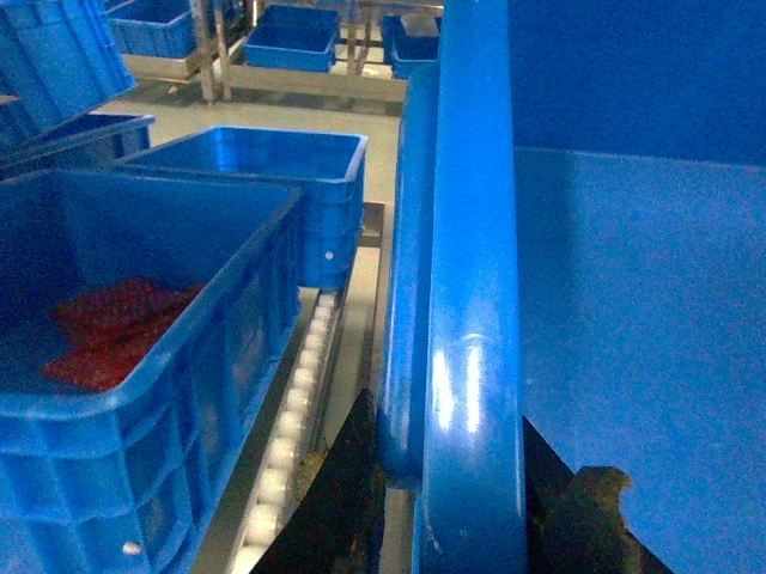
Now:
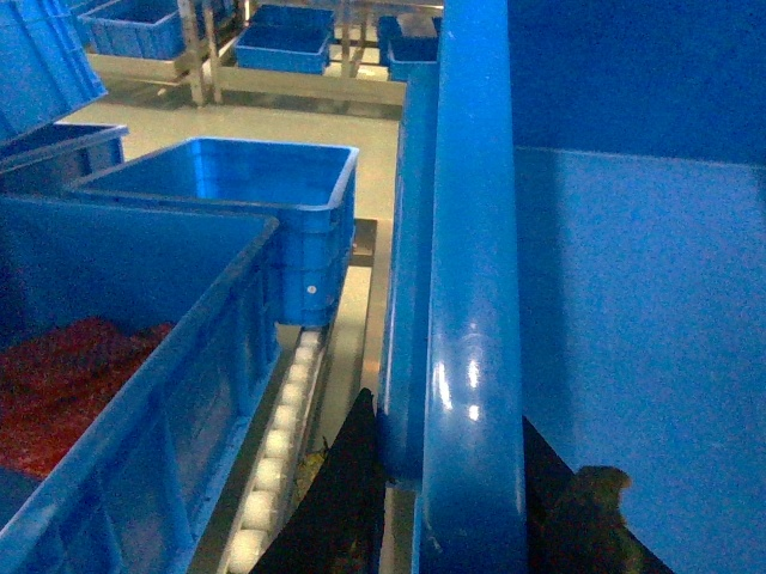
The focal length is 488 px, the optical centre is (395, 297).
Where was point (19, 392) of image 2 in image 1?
[85, 331]
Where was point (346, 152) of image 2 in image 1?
[356, 139]
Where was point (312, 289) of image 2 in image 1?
[330, 255]
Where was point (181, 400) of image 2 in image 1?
[235, 317]
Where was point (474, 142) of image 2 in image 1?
moved
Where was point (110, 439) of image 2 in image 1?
[196, 323]
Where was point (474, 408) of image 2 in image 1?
moved
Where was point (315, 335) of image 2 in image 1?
[331, 297]
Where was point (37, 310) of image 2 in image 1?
[89, 270]
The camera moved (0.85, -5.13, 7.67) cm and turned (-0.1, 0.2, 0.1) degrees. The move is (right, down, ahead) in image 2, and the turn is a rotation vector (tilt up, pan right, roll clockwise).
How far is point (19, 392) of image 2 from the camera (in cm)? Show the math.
In image 1: (85, 331)
Lens distortion: small
With the camera's turn undone = (85, 331) rotated by (0.1, -0.2, -0.1) degrees = (83, 331)
Disparity in x = 83 - 19 = 64 px
Pixels from centre = 83 - 395 = -312 px
Depth = (focal length × move right - pixels from centre × move ahead) / disparity = (488 × 0.85 - (-312) × 7.67) / 64 = (414.8 - (-2393.04)) / 64 = 2807.84 / 64 = 43.9 cm
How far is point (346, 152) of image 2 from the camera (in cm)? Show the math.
In image 1: (356, 139)
Lens distortion: small
With the camera's turn undone = (356, 139) rotated by (0.1, -0.2, -0.1) degrees = (354, 138)
Disparity in y = 138 - 152 = -14 px
Pixels from centre = 138 - 297 = -159 px
Depth = (focal length × move down - pixels from centre × move ahead) / disparity = (488 × (-5.13) - (-159) × 7.67) / (-14) = (-2503.44 - (-1219.53)) / (-14) = -1283.91 / (-14) = 91.7 cm
